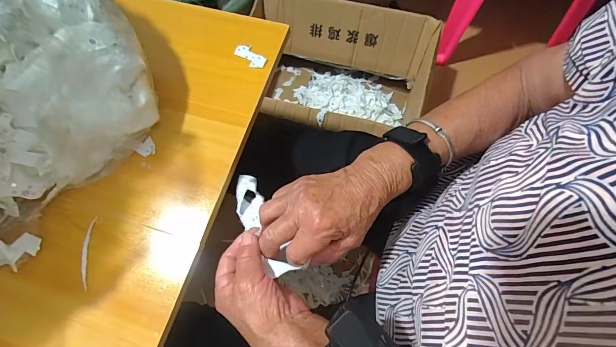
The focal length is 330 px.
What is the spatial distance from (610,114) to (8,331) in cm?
51.5

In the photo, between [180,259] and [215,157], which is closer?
[180,259]

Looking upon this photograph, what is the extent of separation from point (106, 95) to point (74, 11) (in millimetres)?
76

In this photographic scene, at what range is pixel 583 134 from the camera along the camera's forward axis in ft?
0.66

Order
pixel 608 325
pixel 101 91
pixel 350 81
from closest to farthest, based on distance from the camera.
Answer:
pixel 608 325 → pixel 101 91 → pixel 350 81

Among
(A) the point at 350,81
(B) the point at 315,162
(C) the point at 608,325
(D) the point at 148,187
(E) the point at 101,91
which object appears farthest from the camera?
(A) the point at 350,81

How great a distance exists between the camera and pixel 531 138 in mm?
243

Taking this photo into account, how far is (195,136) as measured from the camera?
0.38 meters

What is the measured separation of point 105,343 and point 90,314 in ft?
0.10

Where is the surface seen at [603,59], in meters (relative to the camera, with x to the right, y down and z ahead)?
(0.203, -0.078, 0.223)

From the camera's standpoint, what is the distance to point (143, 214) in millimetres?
349

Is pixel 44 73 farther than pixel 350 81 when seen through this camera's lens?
No

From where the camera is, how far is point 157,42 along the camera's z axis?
42.7 cm

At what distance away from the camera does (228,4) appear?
83.8 cm

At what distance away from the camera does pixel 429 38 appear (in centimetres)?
77.5

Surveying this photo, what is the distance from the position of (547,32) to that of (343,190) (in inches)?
38.16

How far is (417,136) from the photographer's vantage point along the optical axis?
31.7 cm

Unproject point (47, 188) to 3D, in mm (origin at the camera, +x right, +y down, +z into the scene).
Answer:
(-261, 15, 326)

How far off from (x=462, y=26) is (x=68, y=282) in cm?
96.8

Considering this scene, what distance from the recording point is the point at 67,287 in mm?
324

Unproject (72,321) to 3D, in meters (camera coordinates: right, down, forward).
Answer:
(-0.226, 0.143, 0.313)

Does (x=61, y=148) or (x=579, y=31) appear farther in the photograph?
(x=61, y=148)

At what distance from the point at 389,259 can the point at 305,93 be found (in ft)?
2.16
